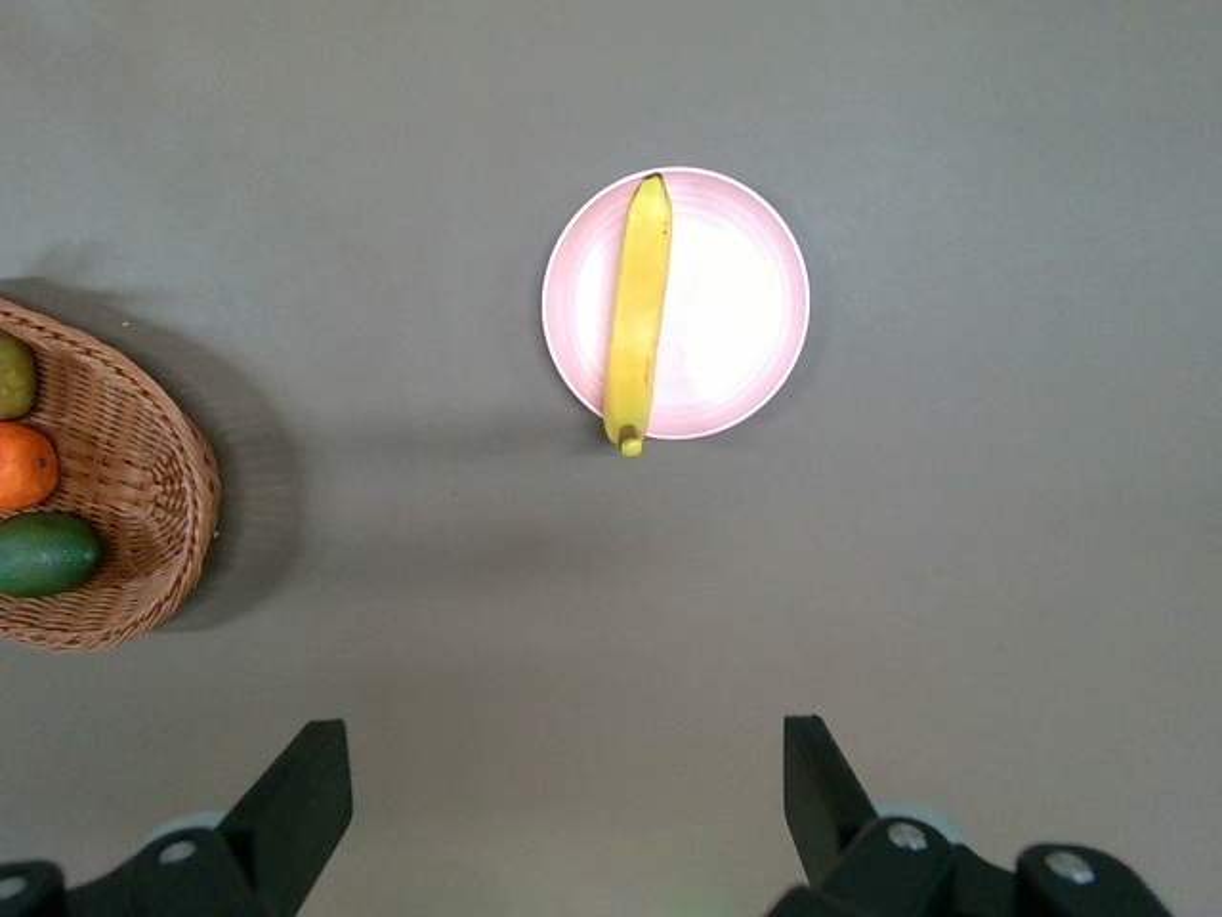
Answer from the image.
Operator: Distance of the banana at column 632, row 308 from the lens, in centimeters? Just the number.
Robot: 52.9
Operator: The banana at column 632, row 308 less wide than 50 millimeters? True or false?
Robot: True
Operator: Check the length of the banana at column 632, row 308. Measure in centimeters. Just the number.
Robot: 19.4
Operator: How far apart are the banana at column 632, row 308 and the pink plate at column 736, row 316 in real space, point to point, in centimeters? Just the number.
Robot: 8.5
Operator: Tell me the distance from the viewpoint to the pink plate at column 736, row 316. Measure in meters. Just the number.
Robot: 0.560
